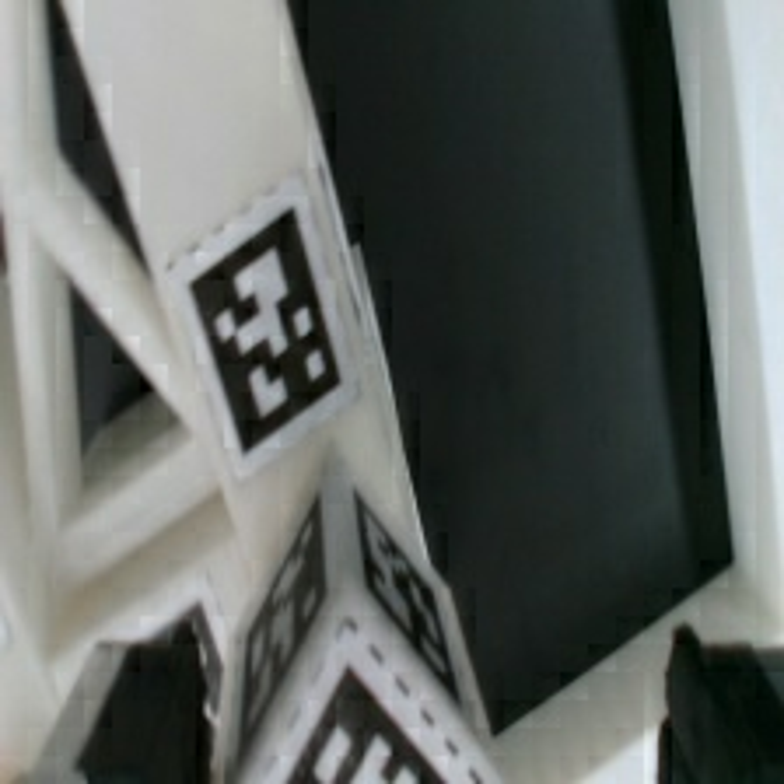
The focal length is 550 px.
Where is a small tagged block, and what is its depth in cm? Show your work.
Pixel: (257, 299)
Opposite edges: (197, 348), (334, 306)
Span in the image = √((334 - 197)² + (348 - 306)²) = 143 px
Actual span ≈ 2.6 cm
Distance = focal length × actual span / span in the image = 550 × 2.6 / 143 = 10.0 cm
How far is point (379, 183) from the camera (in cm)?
19.5
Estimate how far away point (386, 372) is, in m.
0.208
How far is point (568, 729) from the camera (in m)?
0.232
